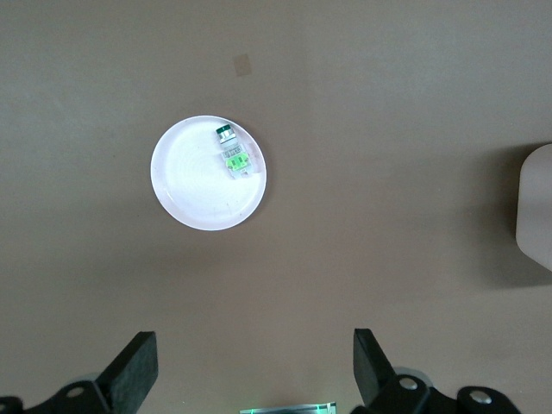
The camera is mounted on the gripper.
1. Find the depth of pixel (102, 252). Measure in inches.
22.9
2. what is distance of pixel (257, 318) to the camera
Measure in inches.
24.2
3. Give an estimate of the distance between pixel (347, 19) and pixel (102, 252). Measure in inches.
21.8
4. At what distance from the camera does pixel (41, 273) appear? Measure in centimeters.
59.1
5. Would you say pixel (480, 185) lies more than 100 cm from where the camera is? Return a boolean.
False
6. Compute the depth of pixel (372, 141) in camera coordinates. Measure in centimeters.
53.9
